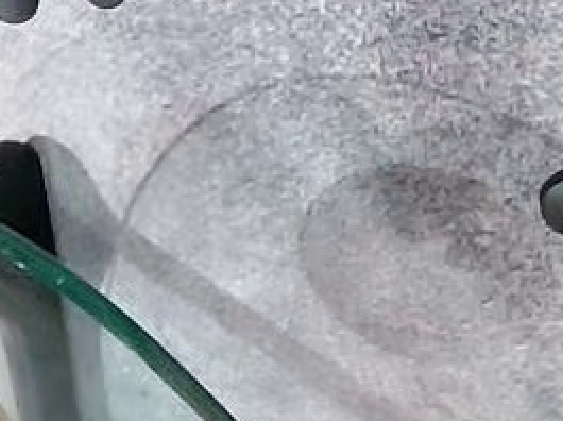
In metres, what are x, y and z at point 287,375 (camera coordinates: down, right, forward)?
(0.191, 0.003, 0.824)

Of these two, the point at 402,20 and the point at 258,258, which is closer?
the point at 402,20

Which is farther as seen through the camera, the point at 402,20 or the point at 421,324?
the point at 421,324

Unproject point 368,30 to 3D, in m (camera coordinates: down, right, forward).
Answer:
(-0.154, 0.073, 0.591)

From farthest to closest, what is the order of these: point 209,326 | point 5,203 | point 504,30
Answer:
point 209,326, point 5,203, point 504,30

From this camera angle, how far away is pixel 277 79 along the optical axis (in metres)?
0.631

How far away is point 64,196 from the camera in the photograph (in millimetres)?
774

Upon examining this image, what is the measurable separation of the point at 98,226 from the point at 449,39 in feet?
1.439

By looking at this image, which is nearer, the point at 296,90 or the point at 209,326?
the point at 296,90

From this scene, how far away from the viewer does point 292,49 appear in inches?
24.18

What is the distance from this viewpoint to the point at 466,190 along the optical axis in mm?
649

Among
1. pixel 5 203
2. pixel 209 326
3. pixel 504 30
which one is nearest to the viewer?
pixel 504 30

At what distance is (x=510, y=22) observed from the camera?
569mm

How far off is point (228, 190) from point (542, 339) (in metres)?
0.323

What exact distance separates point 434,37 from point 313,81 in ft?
0.351

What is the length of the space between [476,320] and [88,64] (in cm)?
46.2

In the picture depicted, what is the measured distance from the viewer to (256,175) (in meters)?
0.693

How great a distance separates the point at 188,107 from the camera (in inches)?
26.34

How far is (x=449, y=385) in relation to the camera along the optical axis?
0.768 metres

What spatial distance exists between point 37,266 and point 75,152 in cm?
48.9

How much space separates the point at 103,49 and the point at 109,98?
0.183 ft

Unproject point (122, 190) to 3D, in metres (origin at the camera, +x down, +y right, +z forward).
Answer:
(-0.021, -0.180, 0.746)

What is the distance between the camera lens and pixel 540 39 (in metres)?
0.573
